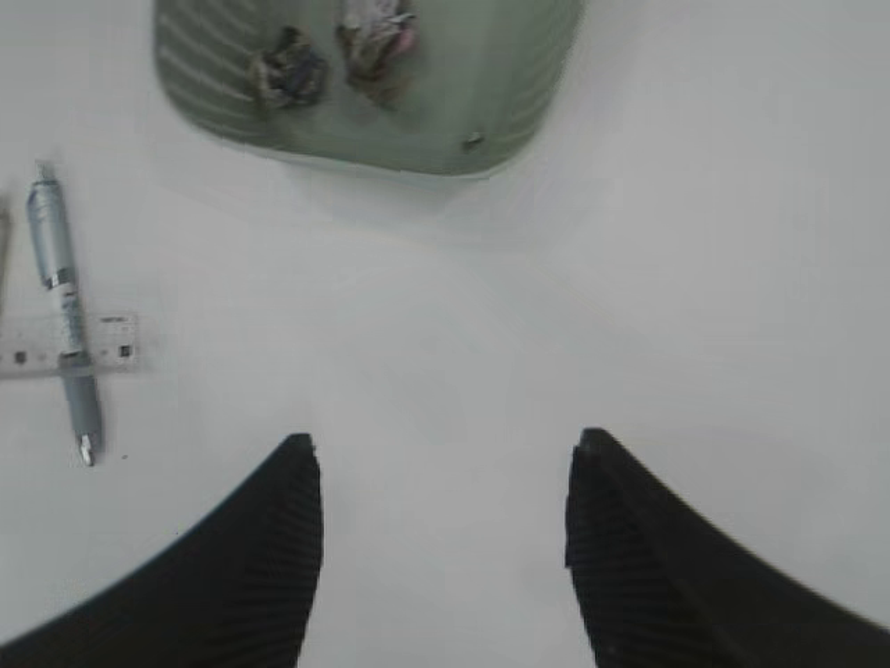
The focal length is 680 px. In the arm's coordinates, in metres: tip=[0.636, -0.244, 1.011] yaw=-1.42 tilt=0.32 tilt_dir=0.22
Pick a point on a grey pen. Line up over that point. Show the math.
Grey pen: at (47, 219)
Spot straight below the gripper: (443, 313)
Error right in the picture ≈ -0.191 m
Error up in the picture ≈ 0.046 m
Picture right, in the arm's axes = (cos(yaw), sin(yaw)) = (cos(-1.42), sin(-1.42)) = (0.150, -0.989)
Picture up, in the arm's axes = (-sin(yaw), cos(yaw)) = (0.989, 0.150)
Move = error right × picture right + error up × picture up = -0.191 × (0.150, -0.989) + 0.046 × (0.989, 0.150) = (0.017, 0.196) m
Target = tip + move = (0.636, -0.244) + (0.017, 0.196) = (0.653, -0.048) m
Length of the move = √(0.017² + 0.196²) = 0.197 m
Lined up to begin with (within 0.02 m)? 0.197 ≥ 0.02, so no
